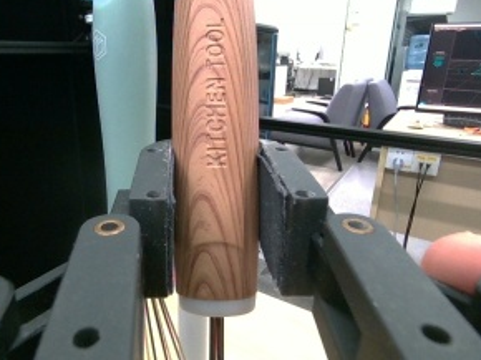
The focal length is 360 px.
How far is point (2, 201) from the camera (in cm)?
115.7
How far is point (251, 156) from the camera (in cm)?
9.6
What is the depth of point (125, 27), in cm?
13.1
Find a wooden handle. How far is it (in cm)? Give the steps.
Location: (214, 80)
Endpoints: (173, 131), (257, 131)
Apparent size = 257 − 173 = 84 px
True size ≈ 2.3 cm
Depth = focal length × true size / apparent size = 360 × 2.3 / 84 = 9.9 cm
